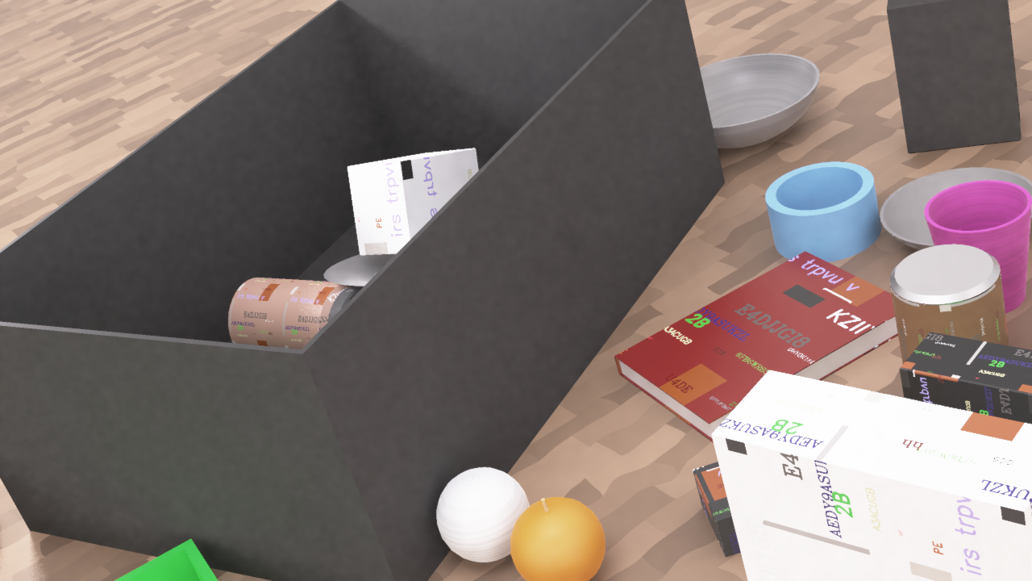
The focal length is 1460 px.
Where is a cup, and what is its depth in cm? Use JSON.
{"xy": [986, 213], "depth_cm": 115.3}
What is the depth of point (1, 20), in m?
2.780
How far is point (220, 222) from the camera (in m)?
1.409
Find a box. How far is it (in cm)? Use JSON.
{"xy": [405, 195], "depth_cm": 132.8}
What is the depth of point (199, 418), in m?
1.017
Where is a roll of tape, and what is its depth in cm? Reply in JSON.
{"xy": [825, 225], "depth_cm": 124.6}
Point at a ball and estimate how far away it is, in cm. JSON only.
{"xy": [480, 513], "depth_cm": 100.5}
